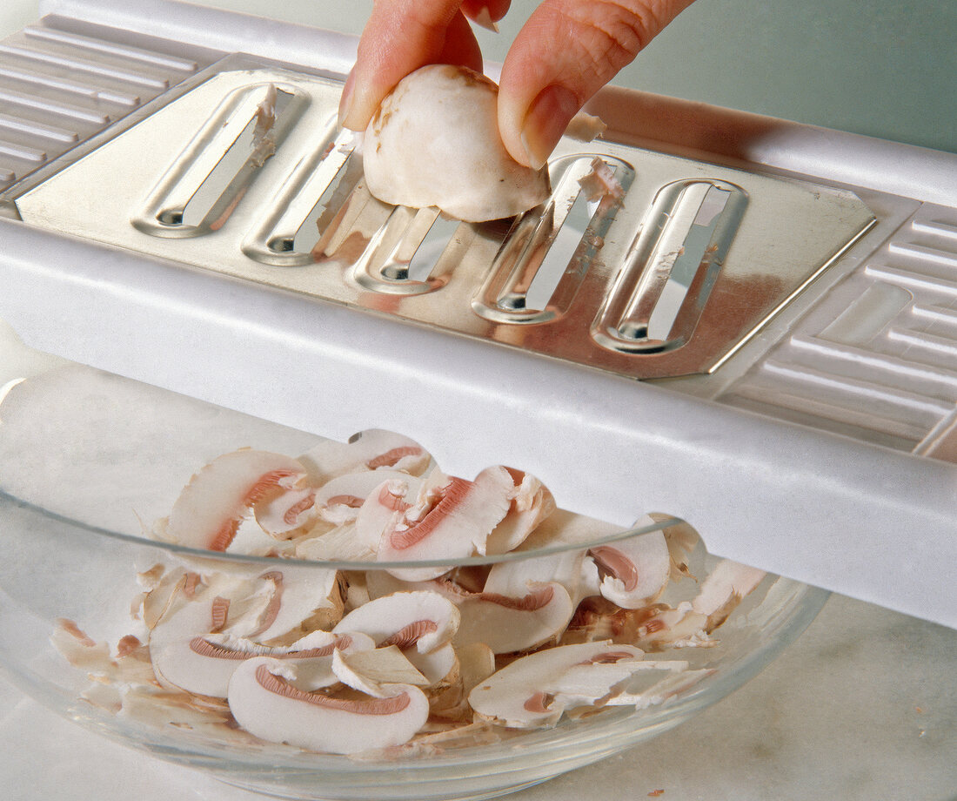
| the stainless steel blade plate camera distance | 35.6 cm. |
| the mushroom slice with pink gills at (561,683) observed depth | 33.5 cm. |
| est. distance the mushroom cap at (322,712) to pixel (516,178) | 12.1 cm. |
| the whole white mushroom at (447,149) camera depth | 35.8 cm. |
